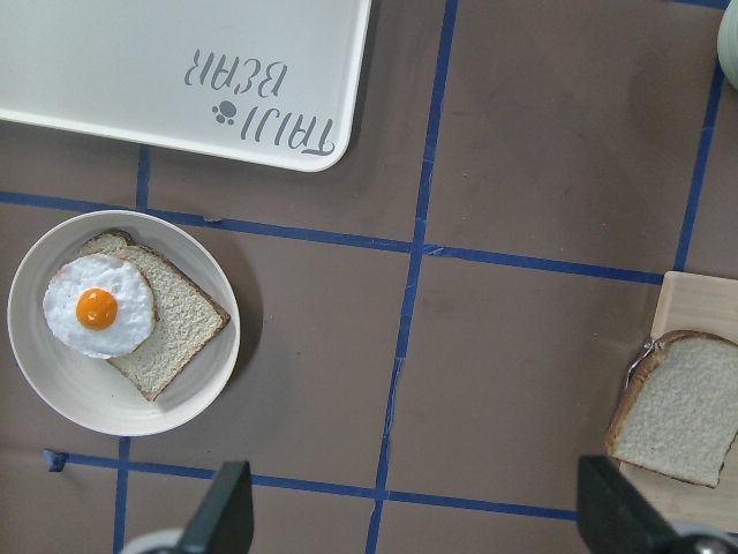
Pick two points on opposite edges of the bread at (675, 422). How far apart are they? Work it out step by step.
Real size ≈ 13.3 cm
Edge pixels: (657, 471), (709, 333)
Size in the image = √((709 - 657)² + (471 - 333)²) = 147 px
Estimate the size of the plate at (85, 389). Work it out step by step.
Real size ≈ 19.8 cm
Edge pixels: (39, 239), (206, 406)
Size in the image = √((206 - 39)² + (406 - 239)²) = 236 px
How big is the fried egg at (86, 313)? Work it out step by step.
Real size ≈ 9.5 cm
Edge pixels: (52, 331), (148, 283)
Size in the image = √((148 - 52)² + (331 - 283)²) = 107 px
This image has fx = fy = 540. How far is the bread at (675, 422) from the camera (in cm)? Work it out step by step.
Depth = focal length · real size / size in the image = 540 · 13.3 / 147 = 48.9 cm
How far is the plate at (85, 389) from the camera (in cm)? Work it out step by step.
Depth = focal length · real size / size in the image = 540 · 19.8 / 236 = 45.3 cm
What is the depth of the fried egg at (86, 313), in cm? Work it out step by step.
Depth = focal length · real size / size in the image = 540 · 9.5 / 107 = 47.9 cm
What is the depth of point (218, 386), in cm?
46.8
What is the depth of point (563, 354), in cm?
49.3
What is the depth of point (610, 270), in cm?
48.0
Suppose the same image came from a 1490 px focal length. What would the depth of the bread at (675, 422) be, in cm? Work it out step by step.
Depth = focal length · real size / size in the image = 1490 · 13.3 / 147 = 134.8 cm
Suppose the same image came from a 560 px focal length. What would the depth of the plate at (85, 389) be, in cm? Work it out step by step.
Depth = focal length · real size / size in the image = 560 · 19.8 / 236 = 47.0 cm
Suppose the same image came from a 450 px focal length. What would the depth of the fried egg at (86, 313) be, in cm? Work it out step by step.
Depth = focal length · real size / size in the image = 450 · 9.5 / 107 = 40.0 cm
